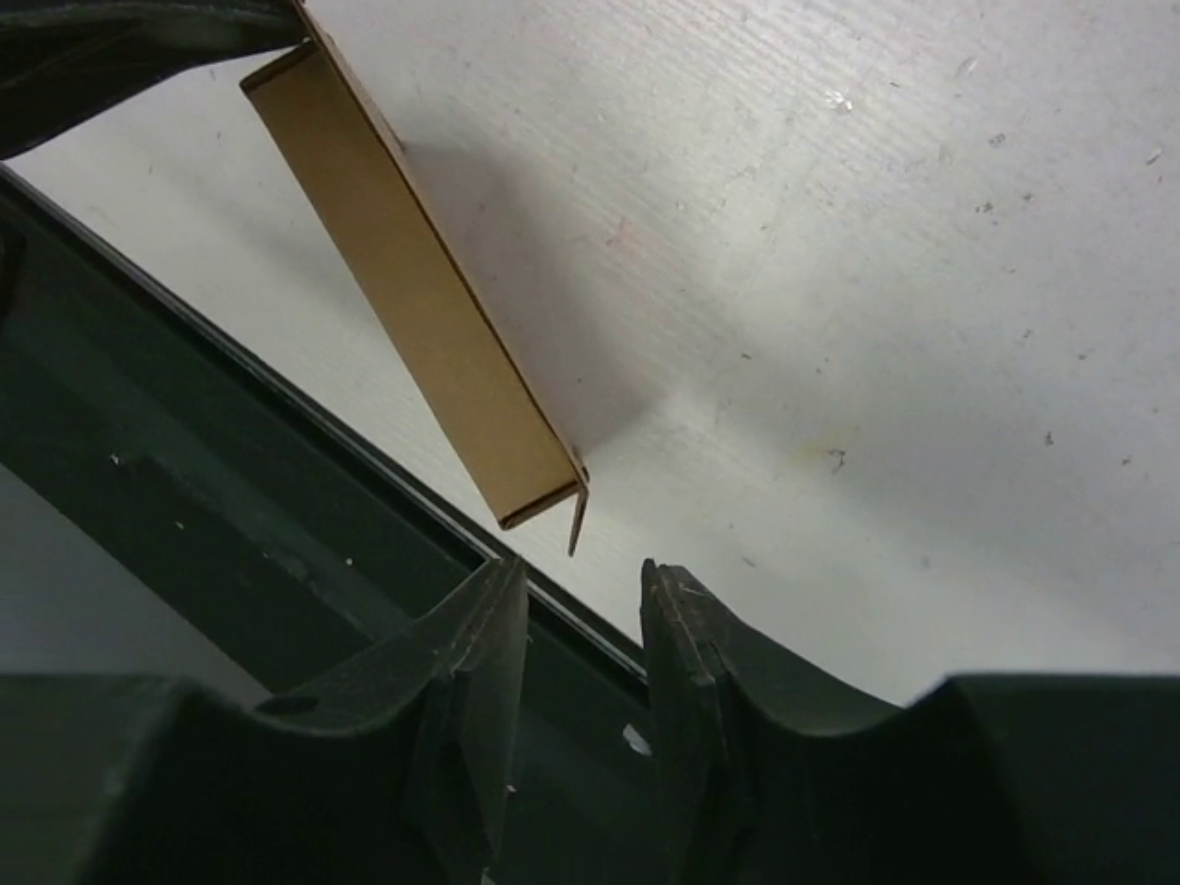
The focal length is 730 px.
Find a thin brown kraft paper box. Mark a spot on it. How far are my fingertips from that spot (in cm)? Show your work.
Where the fingertips would meet: pixel (572, 531), depth ~ 14.9 cm
Thin brown kraft paper box: pixel (338, 146), depth ~ 17.8 cm
Ahead = object depth - fingertip depth = 17.8 - 14.9 = 2.9 cm
Right of the fingertips ~ -5.8 cm
Down from the fingertips ~ -9.1 cm
Straight-line distance = sqrt(ahead**2 + right**2 + down**2) = sqrt(2.9**2 + (-5.8)**2 + (-9.1)**2) = 11.2 cm
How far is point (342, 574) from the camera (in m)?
0.323
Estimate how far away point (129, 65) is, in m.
0.153
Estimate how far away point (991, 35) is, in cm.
19.3
